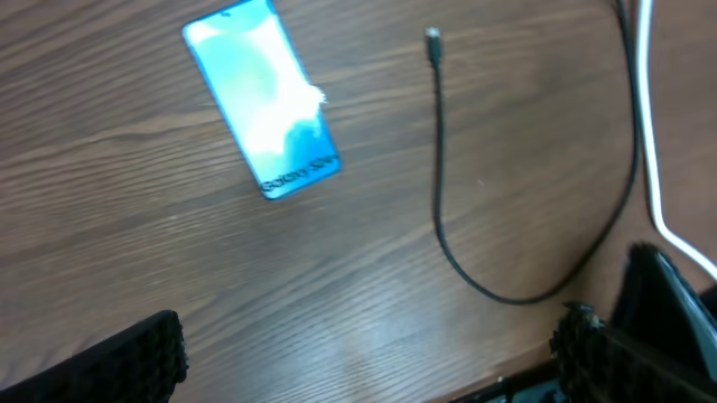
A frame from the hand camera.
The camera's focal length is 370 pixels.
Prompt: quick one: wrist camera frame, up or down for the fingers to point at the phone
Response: up

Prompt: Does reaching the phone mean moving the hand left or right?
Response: left

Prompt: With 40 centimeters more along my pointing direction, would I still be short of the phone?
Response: no

